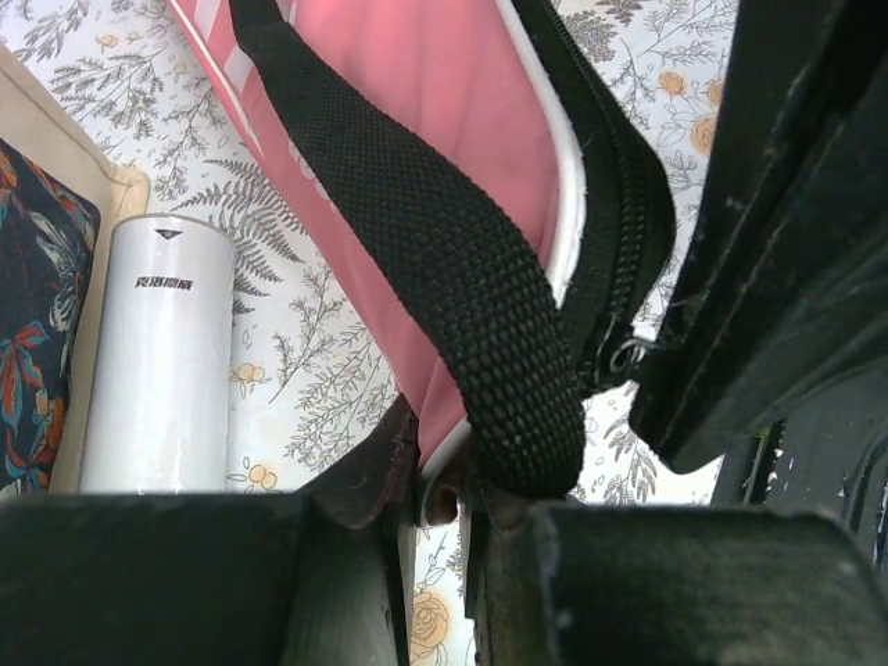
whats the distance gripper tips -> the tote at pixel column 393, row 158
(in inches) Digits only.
3
